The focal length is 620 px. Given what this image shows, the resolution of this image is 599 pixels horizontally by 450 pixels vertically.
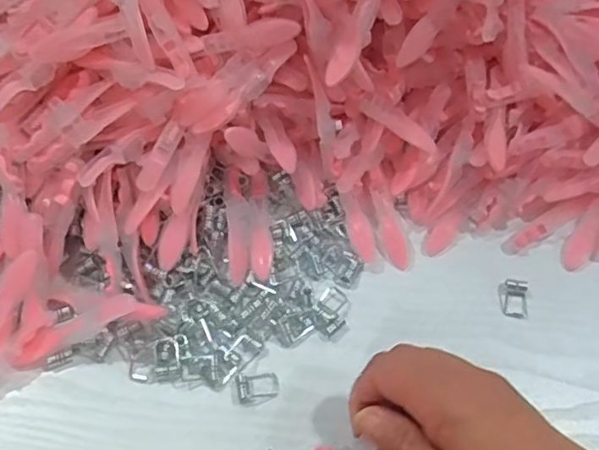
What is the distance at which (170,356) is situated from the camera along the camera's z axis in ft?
1.110

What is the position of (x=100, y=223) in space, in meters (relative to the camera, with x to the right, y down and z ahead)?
(-0.111, -0.001, 0.345)

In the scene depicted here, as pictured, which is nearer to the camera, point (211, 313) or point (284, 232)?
point (211, 313)

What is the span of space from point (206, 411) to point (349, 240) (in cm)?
13.2

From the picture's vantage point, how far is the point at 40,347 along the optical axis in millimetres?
331

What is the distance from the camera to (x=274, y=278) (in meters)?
0.365

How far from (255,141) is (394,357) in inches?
5.97

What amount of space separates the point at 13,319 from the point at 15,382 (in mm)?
34

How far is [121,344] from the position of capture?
1.128ft

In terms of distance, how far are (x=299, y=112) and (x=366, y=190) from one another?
0.065 metres

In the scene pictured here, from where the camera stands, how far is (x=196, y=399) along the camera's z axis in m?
0.331

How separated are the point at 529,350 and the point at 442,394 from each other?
106 millimetres

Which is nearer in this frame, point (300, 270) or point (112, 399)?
point (112, 399)

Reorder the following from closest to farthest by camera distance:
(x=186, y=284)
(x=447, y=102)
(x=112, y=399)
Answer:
(x=112, y=399)
(x=186, y=284)
(x=447, y=102)

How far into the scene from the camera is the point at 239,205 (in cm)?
37.9

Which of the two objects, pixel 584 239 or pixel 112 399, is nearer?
pixel 112 399

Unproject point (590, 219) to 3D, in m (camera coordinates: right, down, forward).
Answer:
(0.190, -0.004, 0.403)

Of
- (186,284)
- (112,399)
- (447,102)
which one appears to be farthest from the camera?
(447,102)

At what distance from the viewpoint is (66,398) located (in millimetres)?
327

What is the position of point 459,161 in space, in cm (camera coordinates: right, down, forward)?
(10.1, -4.0, 38.7)

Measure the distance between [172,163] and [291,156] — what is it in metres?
0.071

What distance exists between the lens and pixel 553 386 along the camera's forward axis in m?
0.345

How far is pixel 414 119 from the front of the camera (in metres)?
0.397
